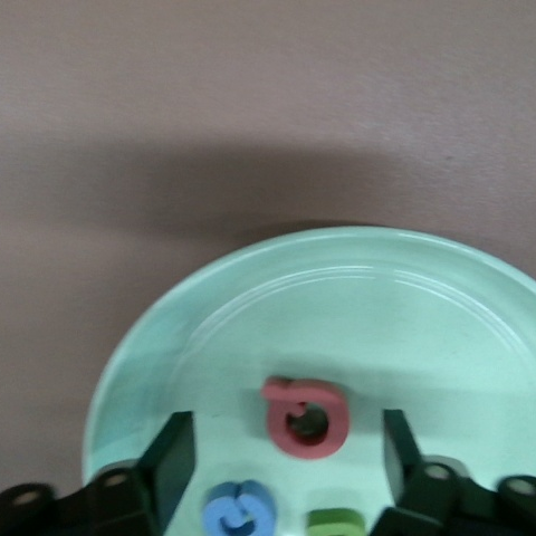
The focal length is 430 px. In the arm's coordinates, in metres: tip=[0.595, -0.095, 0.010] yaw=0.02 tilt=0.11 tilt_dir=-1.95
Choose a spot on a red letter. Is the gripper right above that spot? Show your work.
Red letter: pixel (305, 417)
Spot straight below the gripper: (289, 420)
Offset right in the picture ≈ 0.006 m
Offset up in the picture ≈ -0.001 m
Picture right, in the arm's axes = (cos(yaw), sin(yaw)) = (cos(0.02), sin(0.02)) = (1.000, 0.020)
Picture up, in the arm's axes = (-sin(yaw), cos(yaw)) = (-0.020, 1.000)
Move = offset right × picture right + offset up × picture up = 0.006 × (1.000, 0.020) + (-0.001) × (-0.020, 1.000) = (0.006, -0.001) m
New position = tip + move = (0.595, -0.095) + (0.006, -0.001) = (0.601, -0.096) m
Distance to move = √(0.006² + (-0.001)²) = 0.006 m
Lined up (within 0.02 m)? 0.006 < 0.02, so yes
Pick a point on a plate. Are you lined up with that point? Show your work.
Plate: pixel (493, 303)
Spot straight below the gripper: (289, 420)
Offset right in the picture ≈ 0.074 m
Offset up in the picture ≈ 0.049 m
Picture right, in the arm's axes = (cos(yaw), sin(yaw)) = (cos(0.02), sin(0.02)) = (1.000, 0.020)
Picture up, in the arm's axes = (-sin(yaw), cos(yaw)) = (-0.020, 1.000)
Move = offset right × picture right + offset up × picture up = 0.074 × (1.000, 0.020) + 0.049 × (-0.020, 1.000) = (0.073, 0.050) m
New position = tip + move = (0.595, -0.095) + (0.073, 0.050) = (0.668, -0.045) m
Distance to move = √(0.073² + 0.050²) = 0.088 m
Lined up (within 0.02 m)? 0.088 ≥ 0.02, so no
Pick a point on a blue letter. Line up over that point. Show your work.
Blue letter: pixel (238, 513)
Spot straight below the gripper: (289, 420)
Offset right in the picture ≈ -0.023 m
Offset up in the picture ≈ -0.043 m
Picture right, in the arm's axes = (cos(yaw), sin(yaw)) = (cos(0.02), sin(0.02)) = (1.000, 0.020)
Picture up, in the arm's axes = (-sin(yaw), cos(yaw)) = (-0.020, 1.000)
Move = offset right × picture right + offset up × picture up = -0.023 × (1.000, 0.020) + (-0.043) × (-0.020, 1.000) = (-0.022, -0.043) m
New position = tip + move = (0.595, -0.095) + (-0.022, -0.043) = (0.573, -0.138) m
Distance to move = √((-0.022)² + (-0.043)²) = 0.048 m
Lined up to begin with (within 0.02 m)? 0.048 ≥ 0.02, so no
